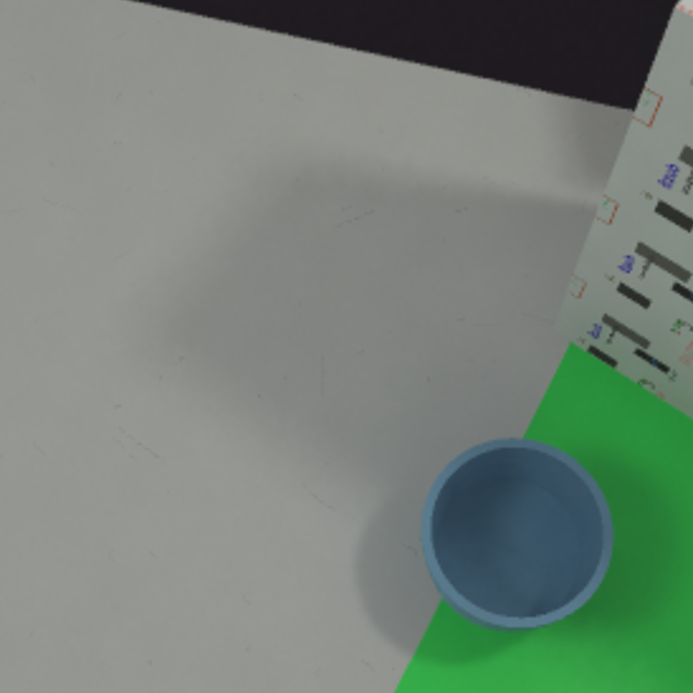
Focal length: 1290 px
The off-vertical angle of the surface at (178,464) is 90 degrees.
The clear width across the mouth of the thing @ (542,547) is 2.6 inches.
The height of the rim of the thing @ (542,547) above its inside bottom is 1.5 inches.
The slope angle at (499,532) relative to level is 0 degrees.
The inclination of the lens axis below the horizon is 70 degrees.
